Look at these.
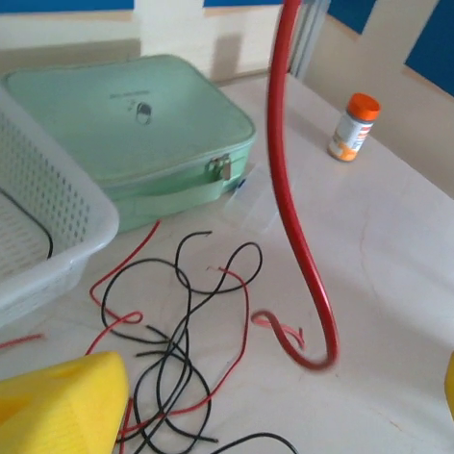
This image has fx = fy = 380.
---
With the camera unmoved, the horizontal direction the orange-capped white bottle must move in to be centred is left.
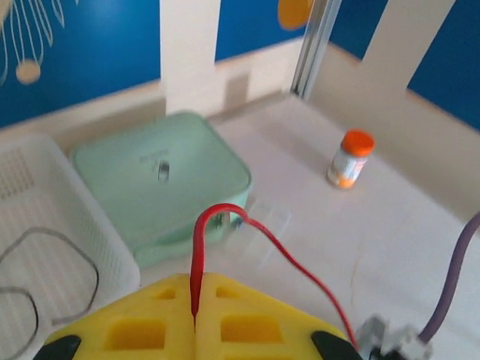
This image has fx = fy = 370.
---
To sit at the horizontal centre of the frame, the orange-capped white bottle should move left.
